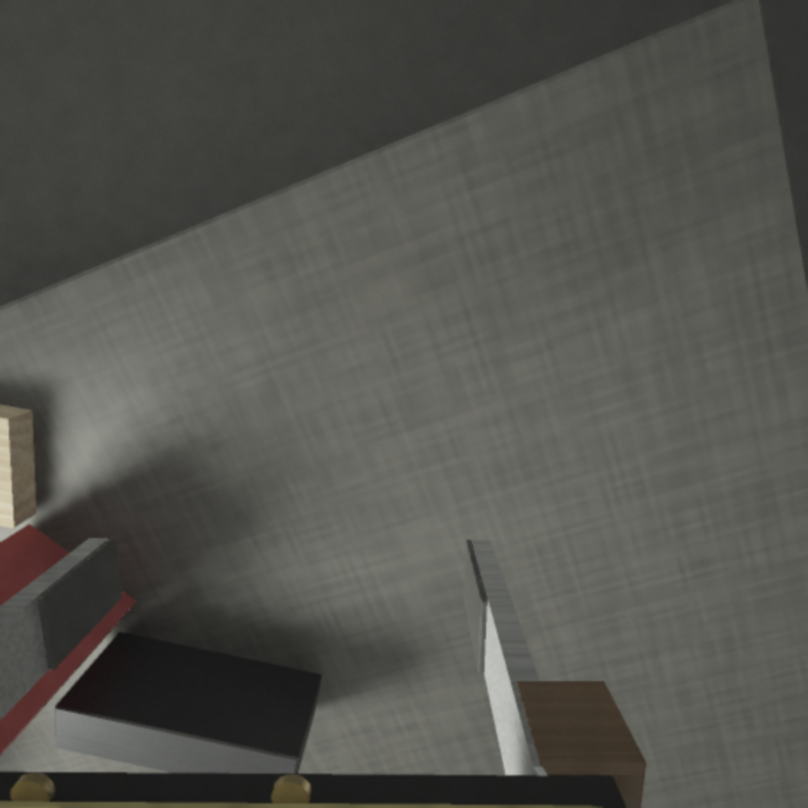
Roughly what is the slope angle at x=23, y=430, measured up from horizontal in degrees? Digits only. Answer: 90
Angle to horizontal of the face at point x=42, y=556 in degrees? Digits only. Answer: 90
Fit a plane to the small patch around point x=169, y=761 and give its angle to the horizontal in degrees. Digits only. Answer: 0
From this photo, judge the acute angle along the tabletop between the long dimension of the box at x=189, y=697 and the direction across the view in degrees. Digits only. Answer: 11
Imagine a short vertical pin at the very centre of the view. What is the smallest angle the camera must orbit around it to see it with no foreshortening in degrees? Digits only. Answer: 74
